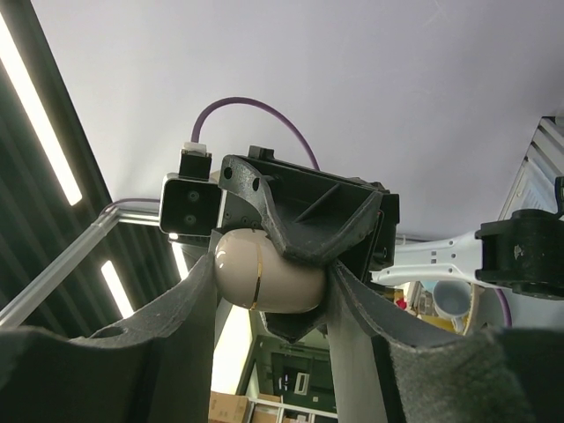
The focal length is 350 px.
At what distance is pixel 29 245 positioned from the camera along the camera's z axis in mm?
2258

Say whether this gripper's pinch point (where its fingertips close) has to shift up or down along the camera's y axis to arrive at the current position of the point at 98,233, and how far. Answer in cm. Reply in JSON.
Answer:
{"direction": "down", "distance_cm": 3.4}

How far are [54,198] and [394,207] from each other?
2.64 m

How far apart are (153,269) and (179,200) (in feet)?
12.02

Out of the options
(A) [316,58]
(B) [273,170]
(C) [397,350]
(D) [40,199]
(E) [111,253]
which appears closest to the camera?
(C) [397,350]

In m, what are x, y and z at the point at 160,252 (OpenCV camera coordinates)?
(-1.286, 0.433, 3.698)

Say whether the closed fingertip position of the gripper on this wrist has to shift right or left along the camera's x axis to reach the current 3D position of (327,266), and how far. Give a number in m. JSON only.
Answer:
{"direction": "right", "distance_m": 0.020}

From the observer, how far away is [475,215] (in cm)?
72.2

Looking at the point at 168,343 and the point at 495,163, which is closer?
the point at 168,343

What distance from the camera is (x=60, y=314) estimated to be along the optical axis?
2565mm

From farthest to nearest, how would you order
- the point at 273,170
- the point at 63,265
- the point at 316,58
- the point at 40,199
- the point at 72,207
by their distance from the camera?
the point at 72,207, the point at 40,199, the point at 63,265, the point at 316,58, the point at 273,170

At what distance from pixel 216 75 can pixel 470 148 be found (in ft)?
1.62

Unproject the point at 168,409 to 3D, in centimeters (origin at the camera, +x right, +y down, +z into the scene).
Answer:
(-2.3, 4.0, 7.0)

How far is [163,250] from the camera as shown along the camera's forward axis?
3.75 m

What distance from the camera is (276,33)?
0.58 m

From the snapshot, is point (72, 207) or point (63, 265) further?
point (72, 207)

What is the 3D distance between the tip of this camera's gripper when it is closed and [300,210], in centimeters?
3.7

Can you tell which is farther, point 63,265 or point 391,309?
point 63,265

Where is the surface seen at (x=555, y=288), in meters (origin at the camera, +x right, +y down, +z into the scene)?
(0.274, 0.076, 0.340)

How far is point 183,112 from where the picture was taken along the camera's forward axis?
706mm

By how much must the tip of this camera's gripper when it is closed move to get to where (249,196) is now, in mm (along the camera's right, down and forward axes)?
(-15, -30, 46)

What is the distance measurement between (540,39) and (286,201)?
0.57m

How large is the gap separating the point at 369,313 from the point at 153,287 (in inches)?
155.65

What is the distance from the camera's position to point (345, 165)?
2.335 ft

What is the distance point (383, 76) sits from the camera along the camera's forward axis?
1.937ft

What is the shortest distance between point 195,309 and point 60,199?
279.5 centimetres

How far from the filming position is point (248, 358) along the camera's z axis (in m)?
4.40
